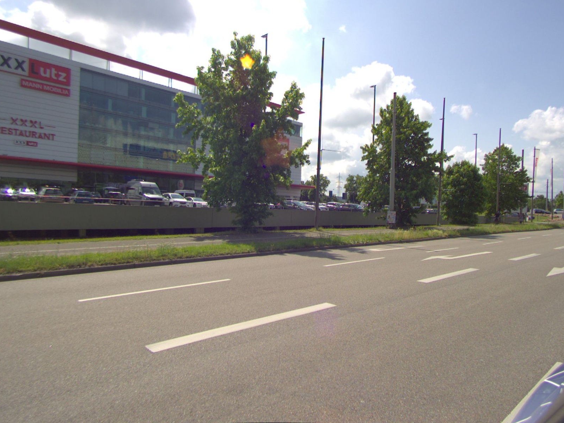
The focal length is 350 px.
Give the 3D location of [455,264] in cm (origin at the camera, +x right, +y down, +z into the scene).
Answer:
(496, 145, 1015)

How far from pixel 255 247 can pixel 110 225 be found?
35.2 ft

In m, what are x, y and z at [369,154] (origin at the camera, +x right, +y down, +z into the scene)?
(7.06, -4.44, 28.43)

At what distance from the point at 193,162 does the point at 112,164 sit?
5666cm

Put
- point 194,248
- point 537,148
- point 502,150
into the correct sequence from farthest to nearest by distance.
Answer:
point 537,148 > point 502,150 > point 194,248

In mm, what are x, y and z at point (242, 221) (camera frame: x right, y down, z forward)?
(-2034, 517, 17837)

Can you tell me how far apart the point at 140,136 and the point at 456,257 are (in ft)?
234

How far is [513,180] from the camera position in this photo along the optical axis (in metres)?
43.4

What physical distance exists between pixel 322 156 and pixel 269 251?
1087 centimetres

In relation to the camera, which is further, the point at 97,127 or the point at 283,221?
the point at 97,127

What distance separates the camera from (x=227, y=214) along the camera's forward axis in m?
23.8

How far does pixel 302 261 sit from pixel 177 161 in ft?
38.8

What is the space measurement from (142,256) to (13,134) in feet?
211

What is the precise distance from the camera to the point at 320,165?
21181 millimetres

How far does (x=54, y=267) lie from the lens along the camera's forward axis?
7.93 metres

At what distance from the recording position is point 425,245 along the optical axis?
52.7 ft

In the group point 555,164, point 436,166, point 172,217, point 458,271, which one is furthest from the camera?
point 555,164

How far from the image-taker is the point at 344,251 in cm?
1290

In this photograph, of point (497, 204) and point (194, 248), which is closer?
point (194, 248)

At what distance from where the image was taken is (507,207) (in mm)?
45207

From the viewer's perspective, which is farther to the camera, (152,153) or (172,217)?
(152,153)

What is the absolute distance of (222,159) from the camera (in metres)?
18.8

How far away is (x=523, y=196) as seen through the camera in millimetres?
45561
